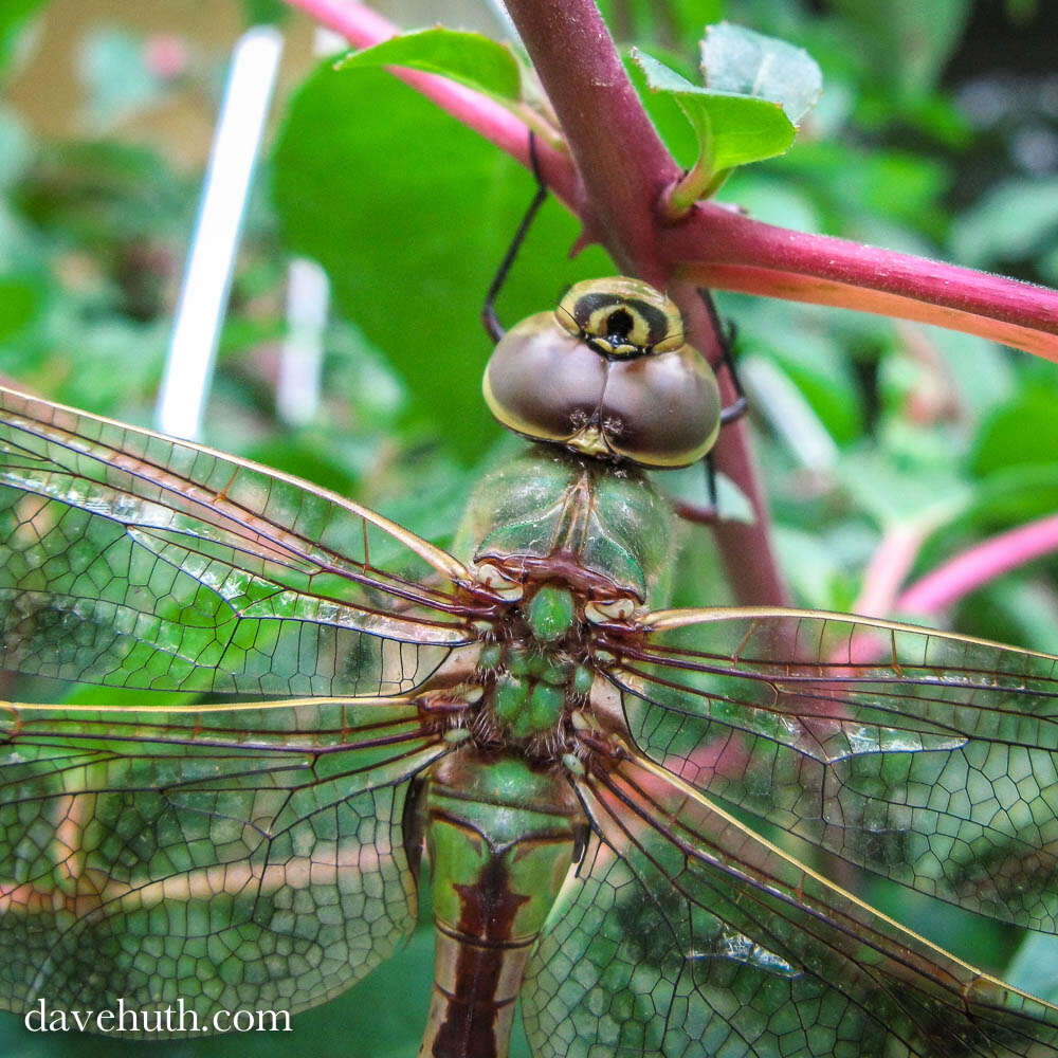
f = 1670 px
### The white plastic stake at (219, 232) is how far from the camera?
Somewhere near 0.357 m.

